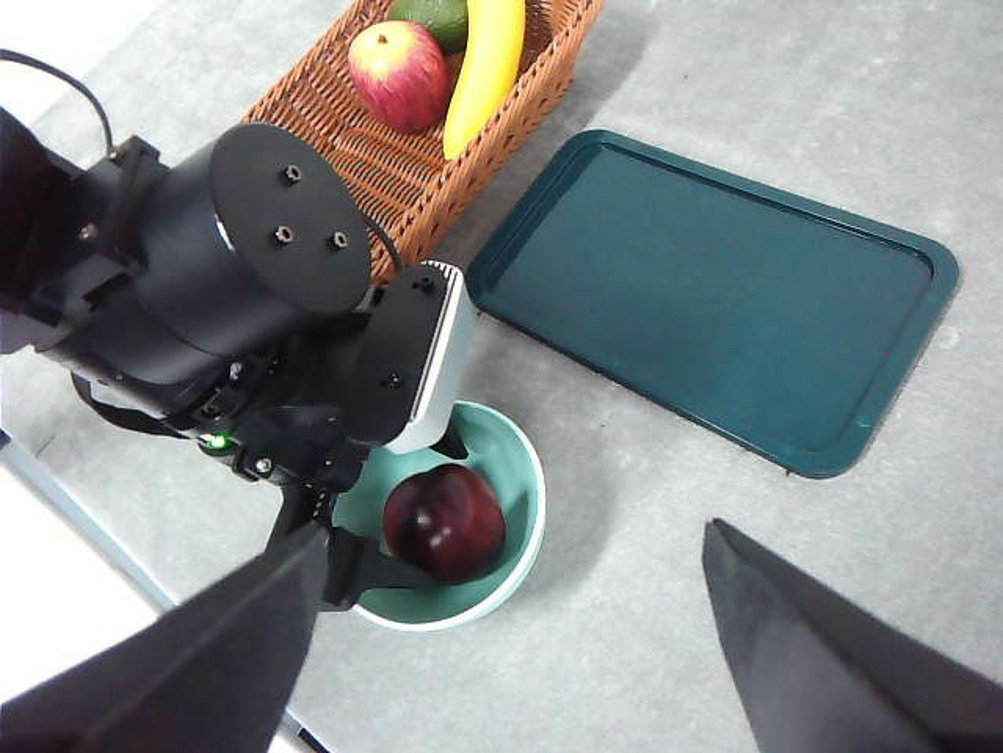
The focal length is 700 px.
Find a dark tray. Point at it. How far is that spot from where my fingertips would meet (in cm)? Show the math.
Where the fingertips would meet: at (519, 544), depth ≈ 12.3 cm
Dark tray: at (713, 289), depth ≈ 43.5 cm
Forward = object depth - fingertip depth = 43.5 - 12.3 = 31.2 cm
Right of the fingertips ≈ 12.2 cm
Down from the fingertips ≈ -8.2 cm
Straight-line distance = sqrt(forward^2 + right^2 + down^2) = sqrt(31.2^2 + 12.2^2 + (-8.2)^2) = 34.5 cm
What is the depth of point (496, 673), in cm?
36.8
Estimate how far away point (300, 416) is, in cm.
26.6
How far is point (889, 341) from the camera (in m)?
0.393
